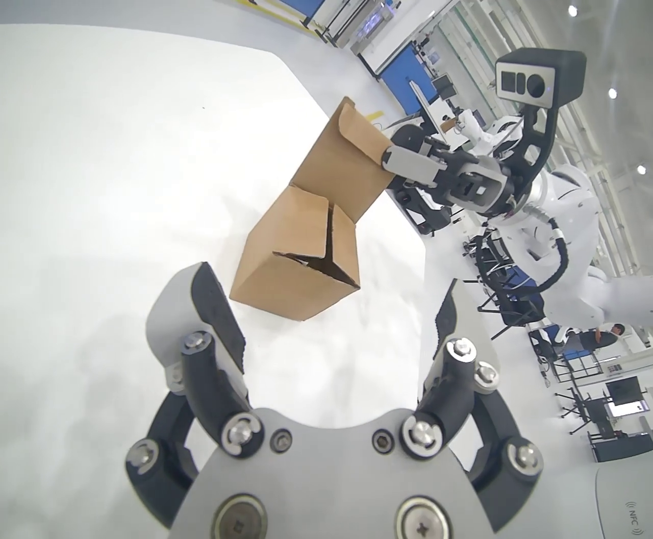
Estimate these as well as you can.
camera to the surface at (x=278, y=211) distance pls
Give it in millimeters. 205
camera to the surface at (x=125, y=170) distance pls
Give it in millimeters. 192
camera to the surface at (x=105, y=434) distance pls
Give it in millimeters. 122
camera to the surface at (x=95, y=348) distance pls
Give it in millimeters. 135
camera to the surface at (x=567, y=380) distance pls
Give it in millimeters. 4186
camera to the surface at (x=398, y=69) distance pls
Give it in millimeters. 4574
